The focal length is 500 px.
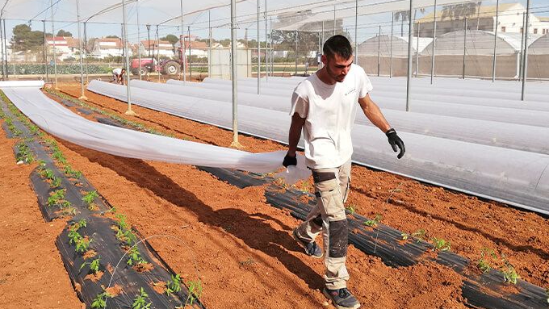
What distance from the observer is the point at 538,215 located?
15.3ft

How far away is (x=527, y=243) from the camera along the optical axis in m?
4.04

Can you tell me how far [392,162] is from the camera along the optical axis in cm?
619

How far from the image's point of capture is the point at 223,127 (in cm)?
1013

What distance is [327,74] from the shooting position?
9.69ft

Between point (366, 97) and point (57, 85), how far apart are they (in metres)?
23.6

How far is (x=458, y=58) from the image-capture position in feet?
76.5

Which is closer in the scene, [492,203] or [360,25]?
[492,203]

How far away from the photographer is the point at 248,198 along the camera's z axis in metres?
5.03

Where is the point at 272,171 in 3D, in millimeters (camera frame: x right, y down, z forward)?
(-17, 140, 4093)

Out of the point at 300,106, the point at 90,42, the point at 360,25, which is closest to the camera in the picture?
the point at 300,106

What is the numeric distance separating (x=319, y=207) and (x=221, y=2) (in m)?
19.2

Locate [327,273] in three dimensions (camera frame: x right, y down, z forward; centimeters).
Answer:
(32, 72, 302)

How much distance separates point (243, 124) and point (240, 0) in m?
11.9

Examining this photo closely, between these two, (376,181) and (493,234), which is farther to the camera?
(376,181)

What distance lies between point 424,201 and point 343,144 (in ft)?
7.79

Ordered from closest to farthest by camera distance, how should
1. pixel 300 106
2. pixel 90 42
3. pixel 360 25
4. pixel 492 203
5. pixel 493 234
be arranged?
pixel 300 106, pixel 493 234, pixel 492 203, pixel 360 25, pixel 90 42

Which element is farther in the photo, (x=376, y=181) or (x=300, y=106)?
(x=376, y=181)

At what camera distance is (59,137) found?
24.6 feet

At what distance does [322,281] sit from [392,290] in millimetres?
451

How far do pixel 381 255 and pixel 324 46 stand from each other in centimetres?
165

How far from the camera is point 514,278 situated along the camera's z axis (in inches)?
122

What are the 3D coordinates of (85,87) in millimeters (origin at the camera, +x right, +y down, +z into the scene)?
(-8809, -3117, 23034)
